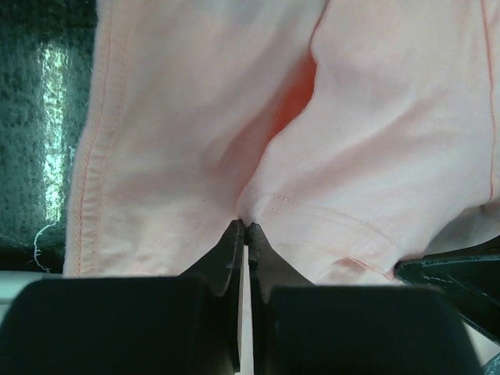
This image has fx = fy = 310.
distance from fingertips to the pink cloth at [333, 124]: 7.1 cm
